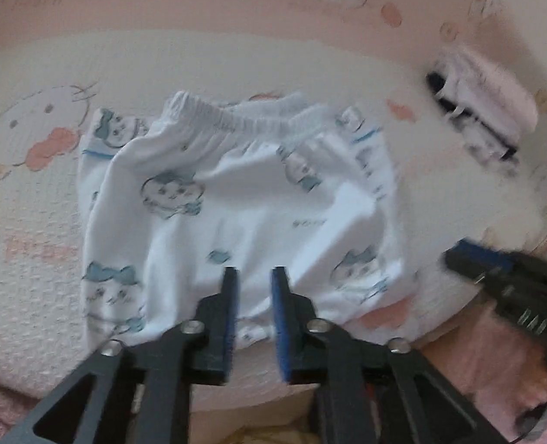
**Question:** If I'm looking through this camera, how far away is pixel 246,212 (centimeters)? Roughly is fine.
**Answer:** 18 cm

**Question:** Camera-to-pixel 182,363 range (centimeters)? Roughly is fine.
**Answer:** 6 cm

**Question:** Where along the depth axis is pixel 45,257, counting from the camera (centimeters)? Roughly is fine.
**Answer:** 13 cm

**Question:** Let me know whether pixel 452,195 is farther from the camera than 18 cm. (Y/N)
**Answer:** Y

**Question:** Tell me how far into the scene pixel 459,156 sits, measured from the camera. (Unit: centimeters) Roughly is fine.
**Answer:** 30 cm

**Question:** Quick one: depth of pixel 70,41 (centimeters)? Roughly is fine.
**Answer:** 20 cm

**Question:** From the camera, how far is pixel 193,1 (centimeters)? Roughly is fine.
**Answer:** 28 cm

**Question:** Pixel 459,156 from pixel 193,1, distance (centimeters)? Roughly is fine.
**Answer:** 44 cm

